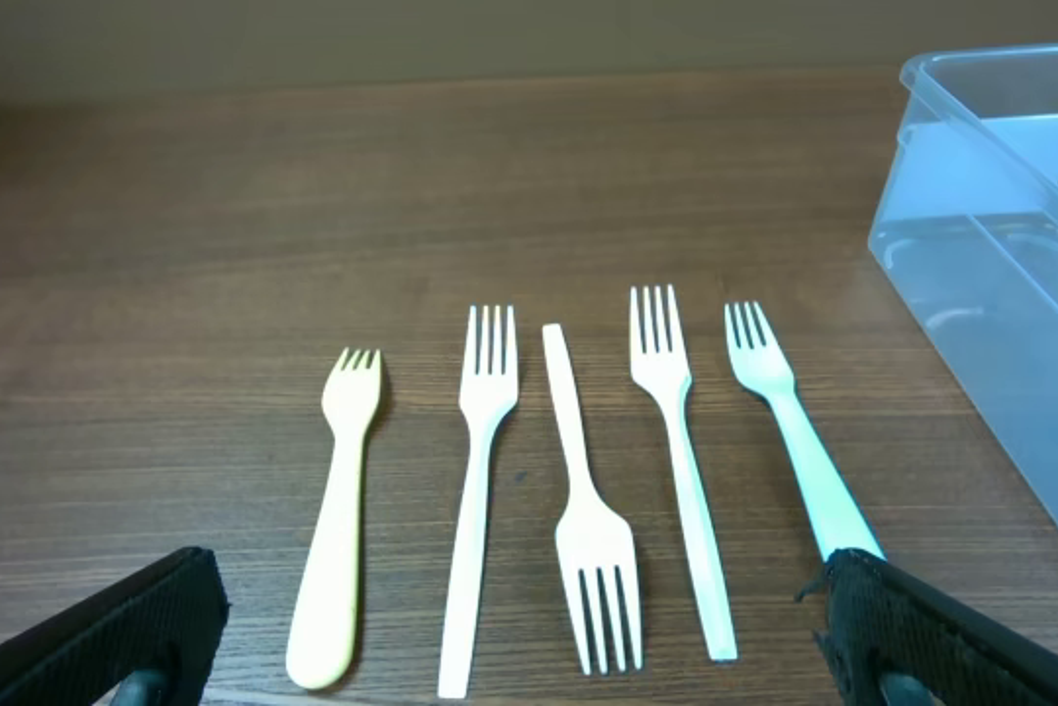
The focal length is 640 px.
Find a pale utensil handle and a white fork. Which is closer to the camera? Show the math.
Pale utensil handle: pixel (690, 493), depth: about 25.3 cm
White fork: pixel (659, 359), depth: about 30.2 cm
Compare the depths: 25.3 < 30.2
Closer to the camera: pale utensil handle
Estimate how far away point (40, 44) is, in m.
0.56
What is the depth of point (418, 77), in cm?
56.9
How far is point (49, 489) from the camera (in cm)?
27.2
